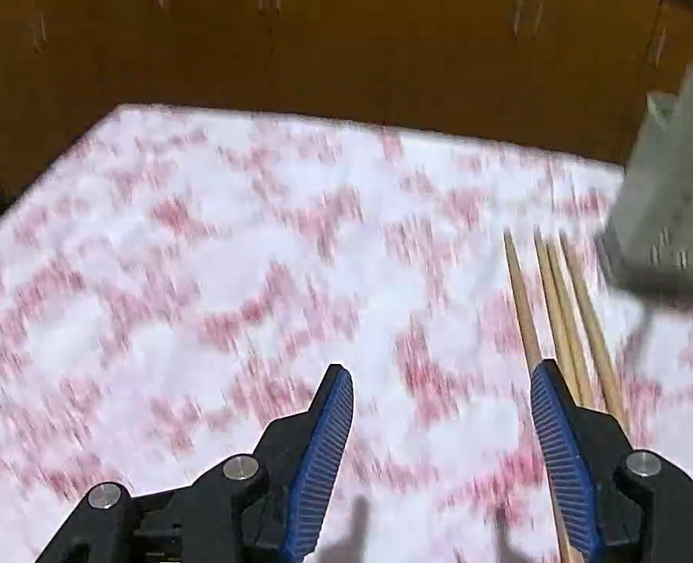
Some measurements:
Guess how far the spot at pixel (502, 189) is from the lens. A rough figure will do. I'd say 33 centimetres.
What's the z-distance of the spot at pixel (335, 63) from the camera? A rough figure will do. The depth is 137 centimetres.
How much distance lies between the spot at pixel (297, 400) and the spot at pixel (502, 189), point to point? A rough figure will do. Just about 22 centimetres.
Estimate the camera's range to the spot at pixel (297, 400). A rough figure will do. Somewhere near 21 centimetres.
